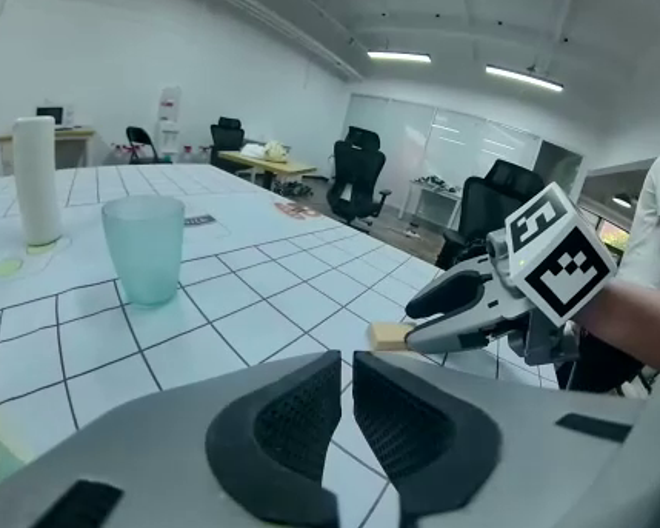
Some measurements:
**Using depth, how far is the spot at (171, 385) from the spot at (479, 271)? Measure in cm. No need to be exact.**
30

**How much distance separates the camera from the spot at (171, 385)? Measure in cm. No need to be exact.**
15

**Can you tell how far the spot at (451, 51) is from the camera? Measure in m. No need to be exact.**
3.25

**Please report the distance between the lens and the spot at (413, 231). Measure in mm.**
3737

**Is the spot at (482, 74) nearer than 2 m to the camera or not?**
no

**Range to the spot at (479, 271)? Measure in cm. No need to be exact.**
22

